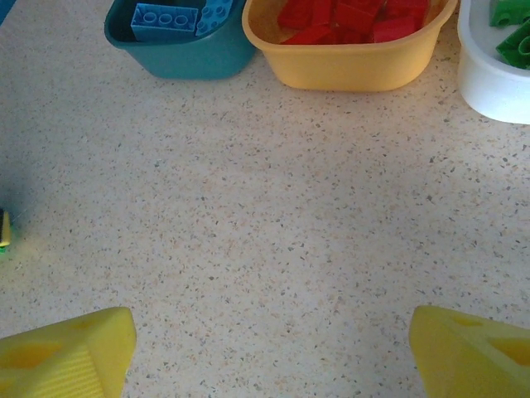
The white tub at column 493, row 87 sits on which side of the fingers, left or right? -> right
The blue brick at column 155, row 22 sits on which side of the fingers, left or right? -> left
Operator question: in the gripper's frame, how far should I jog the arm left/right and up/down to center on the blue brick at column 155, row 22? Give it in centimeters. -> left by 11.6 cm / up by 9.1 cm
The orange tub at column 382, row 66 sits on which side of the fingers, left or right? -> right
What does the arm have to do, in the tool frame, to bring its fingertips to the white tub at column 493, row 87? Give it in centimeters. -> right by 14.4 cm / up by 4.7 cm / forward by 14.9 cm
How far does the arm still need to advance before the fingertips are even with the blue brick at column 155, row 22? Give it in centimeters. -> 30.4 cm
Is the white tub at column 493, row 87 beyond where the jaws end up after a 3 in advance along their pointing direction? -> yep
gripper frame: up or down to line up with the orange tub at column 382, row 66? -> up
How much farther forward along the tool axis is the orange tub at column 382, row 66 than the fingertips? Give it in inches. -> 7.6 in
